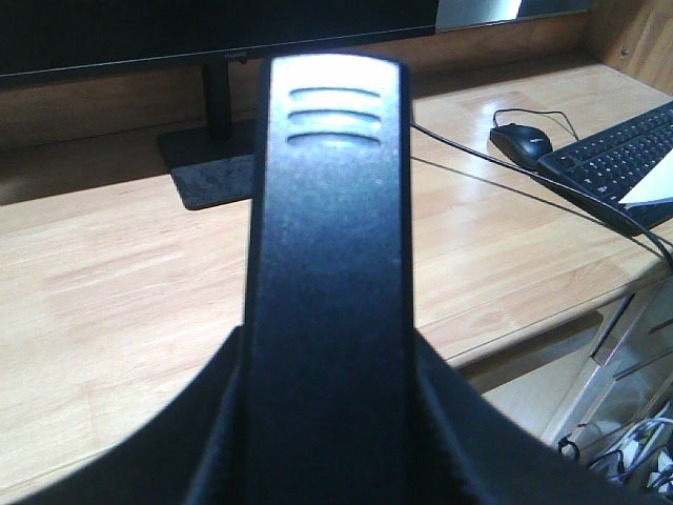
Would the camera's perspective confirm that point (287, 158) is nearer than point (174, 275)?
Yes

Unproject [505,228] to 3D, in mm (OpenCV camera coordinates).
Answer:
(215, -1, 611)

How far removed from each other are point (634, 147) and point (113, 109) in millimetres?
721

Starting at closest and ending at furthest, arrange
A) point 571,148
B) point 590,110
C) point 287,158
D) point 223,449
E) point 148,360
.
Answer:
point 223,449 → point 287,158 → point 148,360 → point 571,148 → point 590,110

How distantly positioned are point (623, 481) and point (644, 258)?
0.701m

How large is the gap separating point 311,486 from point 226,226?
1.700ft

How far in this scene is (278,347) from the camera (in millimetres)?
90

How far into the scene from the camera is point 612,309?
70.2 centimetres

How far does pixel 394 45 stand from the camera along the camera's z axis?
0.870 metres

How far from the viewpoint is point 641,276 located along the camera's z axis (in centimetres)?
56.4

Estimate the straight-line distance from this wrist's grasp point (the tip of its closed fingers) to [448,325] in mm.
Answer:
395

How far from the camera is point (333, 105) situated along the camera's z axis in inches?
4.10

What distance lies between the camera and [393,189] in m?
0.099

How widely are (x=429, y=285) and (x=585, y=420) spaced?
1.893 ft

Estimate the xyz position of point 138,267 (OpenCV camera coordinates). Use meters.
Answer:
(-0.189, 0.039, 0.530)

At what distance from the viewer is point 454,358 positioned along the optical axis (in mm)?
464

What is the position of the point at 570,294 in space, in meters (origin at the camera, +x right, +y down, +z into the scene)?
(0.254, 0.066, 0.533)

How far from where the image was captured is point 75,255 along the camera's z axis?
0.539 m

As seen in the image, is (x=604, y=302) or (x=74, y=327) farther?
(x=604, y=302)

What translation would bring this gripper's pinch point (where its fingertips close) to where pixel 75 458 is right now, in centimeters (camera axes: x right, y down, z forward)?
(-17.9, 13.5, 25.5)

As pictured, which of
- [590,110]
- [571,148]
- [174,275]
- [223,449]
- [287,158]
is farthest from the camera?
[590,110]

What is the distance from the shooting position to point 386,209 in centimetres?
9.8

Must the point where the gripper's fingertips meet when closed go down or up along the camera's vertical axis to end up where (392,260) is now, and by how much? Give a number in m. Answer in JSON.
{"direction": "up", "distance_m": 0.024}

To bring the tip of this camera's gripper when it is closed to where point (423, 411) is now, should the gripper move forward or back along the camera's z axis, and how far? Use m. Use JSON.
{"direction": "back", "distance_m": 0.028}

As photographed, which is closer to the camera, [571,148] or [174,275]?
[174,275]

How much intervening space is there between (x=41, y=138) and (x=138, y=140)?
12.2cm

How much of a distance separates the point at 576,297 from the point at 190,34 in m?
0.479
